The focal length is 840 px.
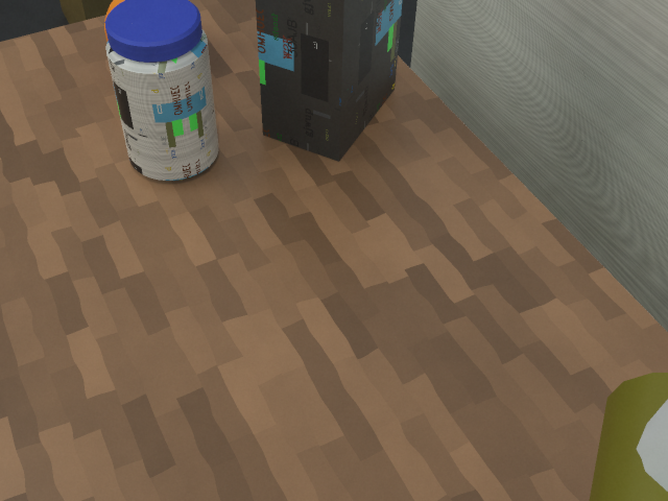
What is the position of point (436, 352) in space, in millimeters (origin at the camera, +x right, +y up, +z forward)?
(61, -60, 504)

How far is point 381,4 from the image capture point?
581mm

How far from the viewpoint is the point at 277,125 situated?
24.45 inches

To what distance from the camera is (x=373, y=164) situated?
2.020 ft

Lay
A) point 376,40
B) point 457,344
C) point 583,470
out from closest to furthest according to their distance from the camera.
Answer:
1. point 583,470
2. point 457,344
3. point 376,40

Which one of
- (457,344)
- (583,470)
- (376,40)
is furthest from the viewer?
(376,40)

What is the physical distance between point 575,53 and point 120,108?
1.271 feet

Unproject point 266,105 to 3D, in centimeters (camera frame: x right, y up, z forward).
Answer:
(-4.9, 10.5, 61.2)

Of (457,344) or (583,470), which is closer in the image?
(583,470)

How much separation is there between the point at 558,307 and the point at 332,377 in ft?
0.494

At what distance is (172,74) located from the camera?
0.529 meters

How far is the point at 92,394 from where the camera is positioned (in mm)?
479

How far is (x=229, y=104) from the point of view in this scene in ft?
2.166

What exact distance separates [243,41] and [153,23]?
0.199m

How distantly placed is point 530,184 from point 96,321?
488mm

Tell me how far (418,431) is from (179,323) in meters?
0.159

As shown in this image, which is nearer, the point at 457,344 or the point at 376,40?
the point at 457,344

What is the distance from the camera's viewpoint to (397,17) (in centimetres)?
61.9

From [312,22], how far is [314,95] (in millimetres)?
57

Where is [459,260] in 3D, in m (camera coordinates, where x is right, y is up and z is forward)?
(0.082, -0.006, 0.554)

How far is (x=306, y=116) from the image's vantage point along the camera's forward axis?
60.1 cm

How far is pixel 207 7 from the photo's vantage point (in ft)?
2.475
